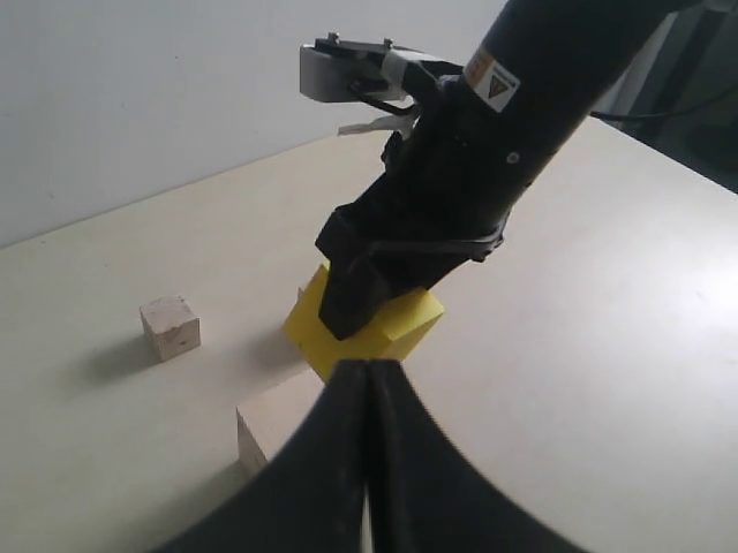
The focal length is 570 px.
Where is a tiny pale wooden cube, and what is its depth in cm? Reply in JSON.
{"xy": [170, 322], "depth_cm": 50.8}
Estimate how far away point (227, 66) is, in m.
0.655
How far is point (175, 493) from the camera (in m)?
0.441
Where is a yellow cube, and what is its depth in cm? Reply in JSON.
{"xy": [406, 319], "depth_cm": 32.8}
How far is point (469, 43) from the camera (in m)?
0.934
